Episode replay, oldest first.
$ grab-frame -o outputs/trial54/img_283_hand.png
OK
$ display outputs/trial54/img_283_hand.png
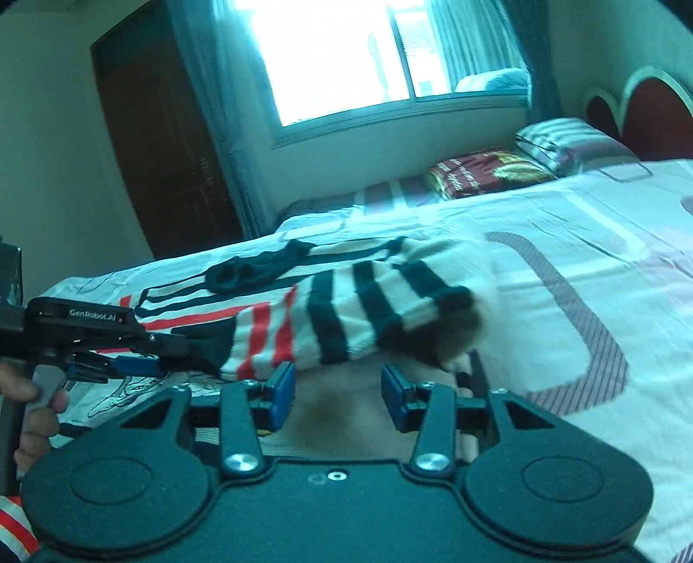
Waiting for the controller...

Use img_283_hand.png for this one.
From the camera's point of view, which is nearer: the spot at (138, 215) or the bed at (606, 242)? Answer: The bed at (606, 242), I think.
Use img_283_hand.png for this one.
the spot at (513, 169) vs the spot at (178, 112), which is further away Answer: The spot at (178, 112), it's more distant.
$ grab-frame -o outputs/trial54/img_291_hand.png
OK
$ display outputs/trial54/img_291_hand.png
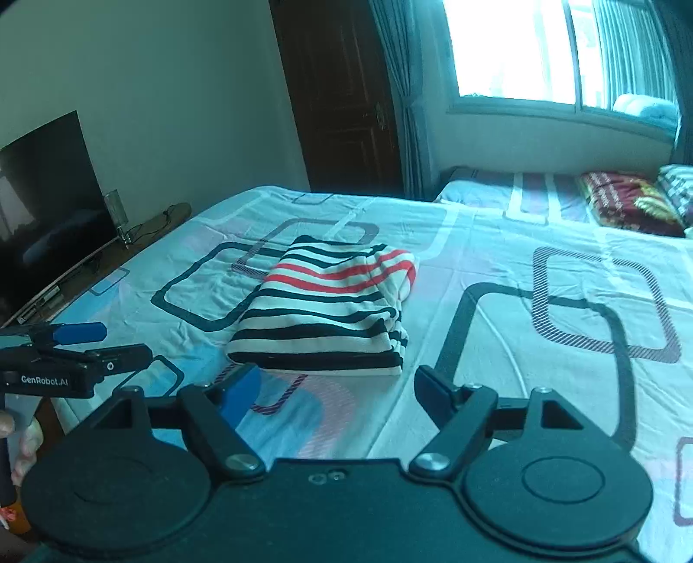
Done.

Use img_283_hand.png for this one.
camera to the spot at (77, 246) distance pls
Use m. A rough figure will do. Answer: Around 1.6 metres.
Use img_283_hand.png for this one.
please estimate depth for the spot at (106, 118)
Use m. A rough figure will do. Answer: 1.7 metres or so.
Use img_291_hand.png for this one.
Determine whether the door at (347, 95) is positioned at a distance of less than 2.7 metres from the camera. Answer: yes
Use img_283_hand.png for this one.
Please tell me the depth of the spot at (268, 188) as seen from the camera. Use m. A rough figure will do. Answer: Roughly 1.9 metres from the viewpoint.
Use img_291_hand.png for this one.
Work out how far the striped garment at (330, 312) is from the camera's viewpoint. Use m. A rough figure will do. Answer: Depth: 0.4 metres.
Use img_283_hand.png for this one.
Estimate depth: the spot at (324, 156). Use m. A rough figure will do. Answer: Looks like 1.8 metres.
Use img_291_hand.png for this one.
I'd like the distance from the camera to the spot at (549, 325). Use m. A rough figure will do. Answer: Close to 0.4 metres.
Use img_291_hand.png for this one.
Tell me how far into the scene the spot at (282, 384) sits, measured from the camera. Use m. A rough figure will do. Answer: It's roughly 0.4 metres from the lens.
